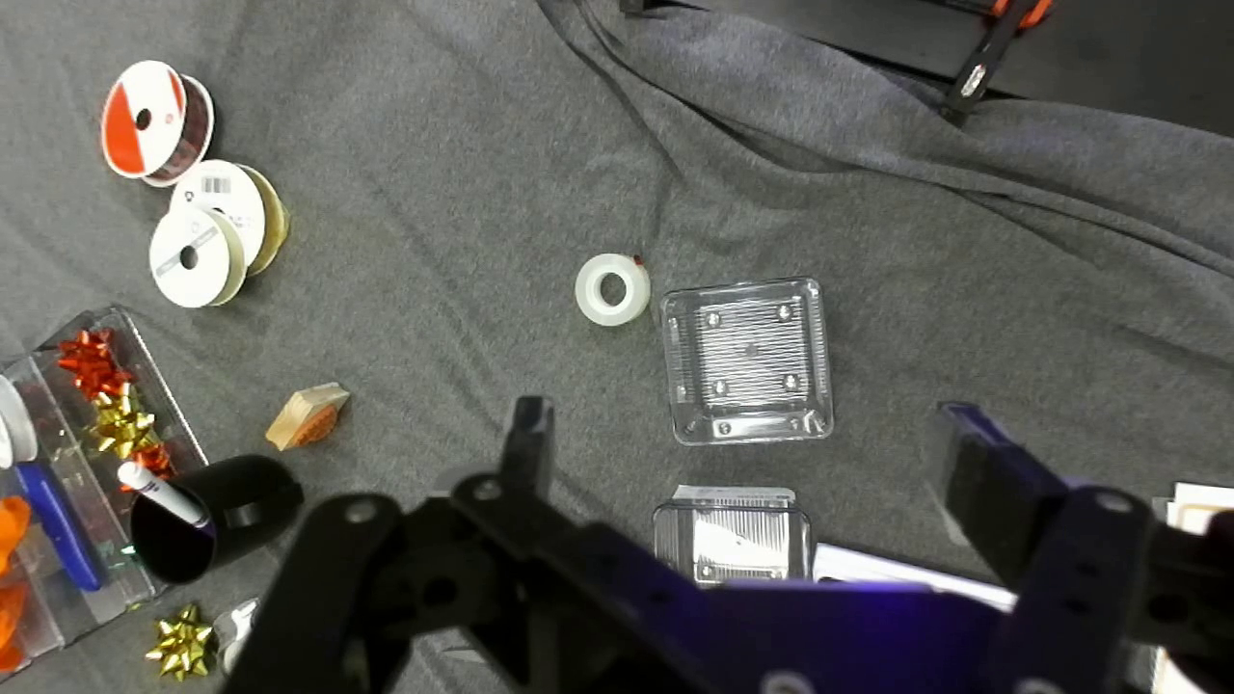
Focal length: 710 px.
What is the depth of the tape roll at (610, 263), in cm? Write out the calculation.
Actual size ≈ 5.6 cm
Edges: (575, 290), (650, 290)
Size in the image = 650 - 575 = 75 px
Distance = focal length · actual size / size in the image = 710 · 5.6 / 75 = 53.0 cm
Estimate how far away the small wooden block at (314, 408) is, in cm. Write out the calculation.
Actual size ≈ 6.5 cm
Edges: (285, 449), (333, 383)
Size in the image = √((333 - 285)² + (449 - 383)²) = 82 px
Distance = focal length · actual size / size in the image = 710 · 6.5 / 82 = 56.3 cm
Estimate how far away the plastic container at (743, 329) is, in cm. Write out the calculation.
Actual size ≈ 11.4 cm
Edges: (667, 372), (828, 356)
Size in the image = √((828 - 667)² + (372 - 356)²) = 162 px
Distance = focal length · actual size / size in the image = 710 · 11.4 / 162 = 50.0 cm
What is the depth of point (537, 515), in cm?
11.0
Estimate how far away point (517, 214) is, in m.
0.55
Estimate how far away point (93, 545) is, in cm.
63.8
